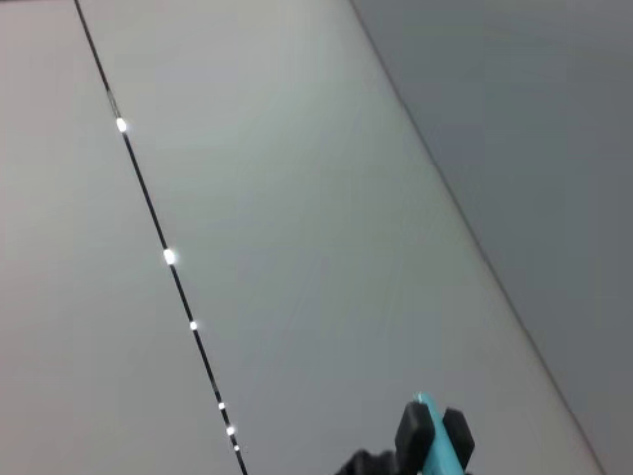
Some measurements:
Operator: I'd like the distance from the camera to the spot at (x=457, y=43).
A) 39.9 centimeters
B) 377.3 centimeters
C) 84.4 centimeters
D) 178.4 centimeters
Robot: C) 84.4 centimeters
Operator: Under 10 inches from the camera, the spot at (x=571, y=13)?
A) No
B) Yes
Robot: A) No
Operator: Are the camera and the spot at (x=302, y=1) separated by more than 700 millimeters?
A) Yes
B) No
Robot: A) Yes
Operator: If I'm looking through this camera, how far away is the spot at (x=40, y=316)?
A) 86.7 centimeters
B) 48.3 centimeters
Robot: A) 86.7 centimeters
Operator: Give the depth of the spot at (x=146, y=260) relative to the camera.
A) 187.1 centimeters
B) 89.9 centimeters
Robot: B) 89.9 centimeters
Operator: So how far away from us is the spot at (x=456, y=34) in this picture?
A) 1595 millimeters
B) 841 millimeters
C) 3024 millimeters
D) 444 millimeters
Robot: B) 841 millimeters
